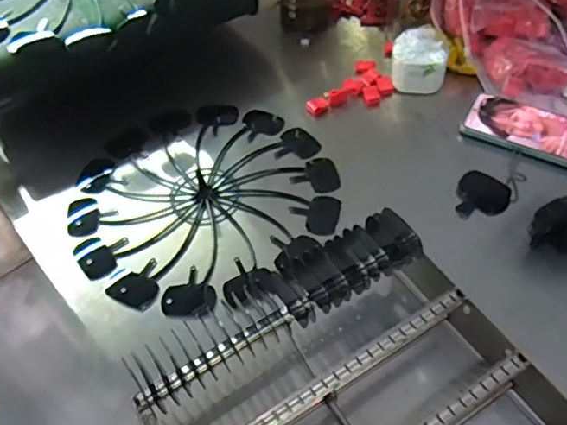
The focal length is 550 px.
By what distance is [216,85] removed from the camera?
38.93 inches

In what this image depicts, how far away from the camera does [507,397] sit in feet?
1.681

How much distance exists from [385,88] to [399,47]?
59mm

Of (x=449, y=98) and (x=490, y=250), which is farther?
(x=449, y=98)

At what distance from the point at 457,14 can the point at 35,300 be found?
746 mm

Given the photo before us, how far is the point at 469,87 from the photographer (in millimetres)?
807

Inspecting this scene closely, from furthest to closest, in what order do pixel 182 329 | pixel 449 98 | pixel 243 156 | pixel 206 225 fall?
pixel 449 98
pixel 243 156
pixel 206 225
pixel 182 329

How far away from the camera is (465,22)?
2.568 feet

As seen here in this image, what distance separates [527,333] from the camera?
25.73 inches

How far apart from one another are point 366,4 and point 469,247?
18.25 inches

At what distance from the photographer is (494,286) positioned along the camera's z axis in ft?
2.190

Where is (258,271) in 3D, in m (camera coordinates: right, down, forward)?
(-0.029, 0.066, 0.613)

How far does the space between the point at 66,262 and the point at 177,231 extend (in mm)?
130

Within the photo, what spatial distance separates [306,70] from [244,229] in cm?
43.4

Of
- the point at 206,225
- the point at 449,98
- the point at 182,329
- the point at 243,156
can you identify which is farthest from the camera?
the point at 449,98

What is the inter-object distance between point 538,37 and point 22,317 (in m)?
0.848

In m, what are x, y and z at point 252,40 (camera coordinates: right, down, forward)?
(-0.053, -0.295, 0.939)

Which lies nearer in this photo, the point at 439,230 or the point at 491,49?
the point at 439,230

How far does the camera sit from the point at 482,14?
78.5 cm

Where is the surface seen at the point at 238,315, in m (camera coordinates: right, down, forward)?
(-0.050, 0.114, 0.603)

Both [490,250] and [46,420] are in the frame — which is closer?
[490,250]

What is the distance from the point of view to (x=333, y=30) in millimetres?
942

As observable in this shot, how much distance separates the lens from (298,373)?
0.601 meters
